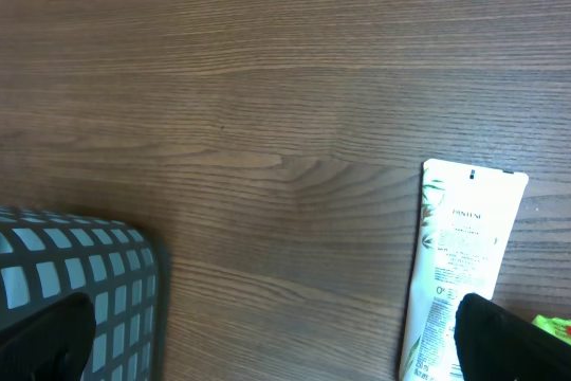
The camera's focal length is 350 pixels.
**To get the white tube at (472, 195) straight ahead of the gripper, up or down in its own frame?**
Down

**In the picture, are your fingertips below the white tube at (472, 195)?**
Yes

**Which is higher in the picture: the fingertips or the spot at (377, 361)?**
The fingertips

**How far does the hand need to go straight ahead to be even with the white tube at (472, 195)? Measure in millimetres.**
179 millimetres

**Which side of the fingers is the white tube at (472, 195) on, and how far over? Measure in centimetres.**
Right by 16.5 centimetres

